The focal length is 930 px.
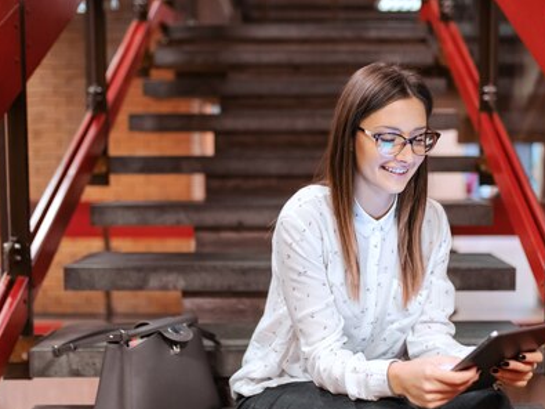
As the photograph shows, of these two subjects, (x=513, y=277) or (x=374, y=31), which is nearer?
(x=513, y=277)

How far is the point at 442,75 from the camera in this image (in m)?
4.02

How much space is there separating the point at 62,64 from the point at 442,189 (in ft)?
40.3

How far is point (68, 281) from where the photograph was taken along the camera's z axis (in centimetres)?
266

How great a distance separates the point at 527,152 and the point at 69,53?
144 centimetres

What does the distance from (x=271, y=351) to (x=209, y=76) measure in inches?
99.3

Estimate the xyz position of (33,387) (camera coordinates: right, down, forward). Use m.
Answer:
(-0.59, 0.45, 2.32)

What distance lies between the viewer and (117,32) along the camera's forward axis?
143 inches

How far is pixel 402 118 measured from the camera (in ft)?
5.73

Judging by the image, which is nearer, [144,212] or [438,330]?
[438,330]

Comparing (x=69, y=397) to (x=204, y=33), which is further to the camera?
(x=204, y=33)

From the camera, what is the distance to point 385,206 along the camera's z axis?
1.87 metres

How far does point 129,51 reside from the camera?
146 inches

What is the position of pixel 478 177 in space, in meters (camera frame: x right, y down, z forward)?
(0.70, -0.09, 3.14)

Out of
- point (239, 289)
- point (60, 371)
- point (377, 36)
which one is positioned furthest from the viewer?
point (377, 36)

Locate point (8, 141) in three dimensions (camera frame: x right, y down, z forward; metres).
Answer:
(-0.64, -0.15, 2.27)

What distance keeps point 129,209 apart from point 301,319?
1.39 m

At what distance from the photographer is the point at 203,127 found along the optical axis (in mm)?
3643

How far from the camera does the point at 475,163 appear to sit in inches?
122

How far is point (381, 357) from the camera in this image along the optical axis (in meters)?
1.87

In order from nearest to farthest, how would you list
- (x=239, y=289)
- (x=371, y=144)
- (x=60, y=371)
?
(x=371, y=144)
(x=60, y=371)
(x=239, y=289)

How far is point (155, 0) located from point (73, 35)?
1423mm

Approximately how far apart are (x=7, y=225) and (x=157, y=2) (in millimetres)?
2194
